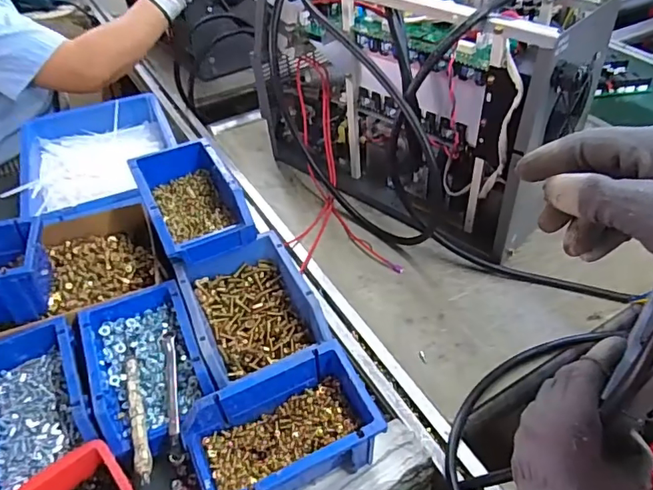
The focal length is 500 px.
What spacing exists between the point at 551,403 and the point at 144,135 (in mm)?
759

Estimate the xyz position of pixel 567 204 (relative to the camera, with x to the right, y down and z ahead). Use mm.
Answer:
(135, -23, 268)

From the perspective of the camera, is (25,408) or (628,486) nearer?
(628,486)

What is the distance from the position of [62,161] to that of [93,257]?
0.240 metres

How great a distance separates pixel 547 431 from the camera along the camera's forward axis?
0.330 metres

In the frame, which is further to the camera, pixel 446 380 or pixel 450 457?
pixel 446 380

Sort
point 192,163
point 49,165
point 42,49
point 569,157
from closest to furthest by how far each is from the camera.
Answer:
point 569,157
point 192,163
point 49,165
point 42,49

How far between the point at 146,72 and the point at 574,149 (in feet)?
3.613

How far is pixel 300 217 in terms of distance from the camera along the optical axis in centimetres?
77.5

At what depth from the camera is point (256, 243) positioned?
0.597 metres

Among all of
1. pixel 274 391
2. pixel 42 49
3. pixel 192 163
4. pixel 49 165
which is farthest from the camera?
pixel 42 49

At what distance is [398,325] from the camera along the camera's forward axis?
2.004 ft

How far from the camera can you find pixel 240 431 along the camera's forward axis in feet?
1.547

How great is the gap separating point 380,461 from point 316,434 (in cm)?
6.7

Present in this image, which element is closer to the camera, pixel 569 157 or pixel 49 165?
pixel 569 157

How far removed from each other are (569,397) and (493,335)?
24.9cm

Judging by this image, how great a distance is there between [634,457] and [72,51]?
39.19 inches

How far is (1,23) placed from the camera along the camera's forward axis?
879mm

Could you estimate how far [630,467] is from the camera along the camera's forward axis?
30.7cm

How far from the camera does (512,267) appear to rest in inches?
25.80

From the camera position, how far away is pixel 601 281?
62.4 centimetres

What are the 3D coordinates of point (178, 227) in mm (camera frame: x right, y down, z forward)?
(-172, -19, 607)

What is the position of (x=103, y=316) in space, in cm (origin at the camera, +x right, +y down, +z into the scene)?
(-23.5, 7.7, 55.2)
